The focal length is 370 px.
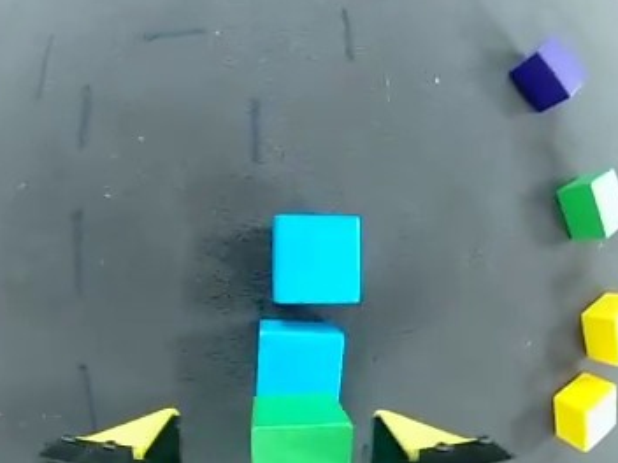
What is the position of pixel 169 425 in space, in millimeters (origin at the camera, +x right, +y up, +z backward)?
(-40, -56, -90)

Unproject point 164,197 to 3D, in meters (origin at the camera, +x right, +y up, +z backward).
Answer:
(-0.063, 0.016, -0.153)

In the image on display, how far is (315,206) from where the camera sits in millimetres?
160

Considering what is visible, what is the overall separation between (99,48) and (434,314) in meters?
0.217

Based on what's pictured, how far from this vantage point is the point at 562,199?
0.574ft

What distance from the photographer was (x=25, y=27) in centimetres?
15.2

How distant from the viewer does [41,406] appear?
133 millimetres

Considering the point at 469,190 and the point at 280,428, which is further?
the point at 469,190

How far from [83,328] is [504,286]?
0.205 meters

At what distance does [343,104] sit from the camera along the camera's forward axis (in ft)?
0.547

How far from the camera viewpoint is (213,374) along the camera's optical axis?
0.147m

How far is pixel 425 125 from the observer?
0.171 m

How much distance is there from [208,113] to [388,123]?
8.4 centimetres

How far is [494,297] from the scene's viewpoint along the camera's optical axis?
0.167m

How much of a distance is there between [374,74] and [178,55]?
0.096 m

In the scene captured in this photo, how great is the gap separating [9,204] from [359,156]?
0.175m

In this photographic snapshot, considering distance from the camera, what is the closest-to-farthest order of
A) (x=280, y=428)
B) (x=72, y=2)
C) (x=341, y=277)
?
1. (x=280, y=428)
2. (x=341, y=277)
3. (x=72, y=2)

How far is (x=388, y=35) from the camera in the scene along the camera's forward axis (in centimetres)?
17.5

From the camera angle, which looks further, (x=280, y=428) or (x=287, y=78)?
(x=287, y=78)

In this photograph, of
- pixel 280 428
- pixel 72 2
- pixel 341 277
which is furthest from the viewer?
pixel 72 2

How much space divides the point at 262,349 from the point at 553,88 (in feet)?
0.653

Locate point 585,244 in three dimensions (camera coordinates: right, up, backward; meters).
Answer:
(0.169, -0.002, -0.179)

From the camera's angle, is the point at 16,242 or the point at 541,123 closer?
the point at 16,242
